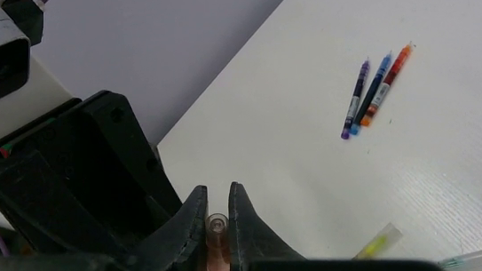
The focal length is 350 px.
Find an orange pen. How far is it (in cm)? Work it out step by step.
Position in the image: (383, 91)
Edges: (363, 125), (410, 42)
Span in pixels = sqrt((410 - 363)^2 + (125 - 42)^2) = 95 px
Actual span: about 12.3 cm
Depth = focal length * actual span / span in pixels = 350 * 12.3 / 95 = 45.3 cm
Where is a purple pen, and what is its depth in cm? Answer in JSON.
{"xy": [354, 101], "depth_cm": 44.9}
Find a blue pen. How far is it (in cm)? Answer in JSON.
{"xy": [386, 61], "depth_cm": 44.6}
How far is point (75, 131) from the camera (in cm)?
17.8
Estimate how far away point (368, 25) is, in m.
0.499
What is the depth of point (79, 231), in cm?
15.9
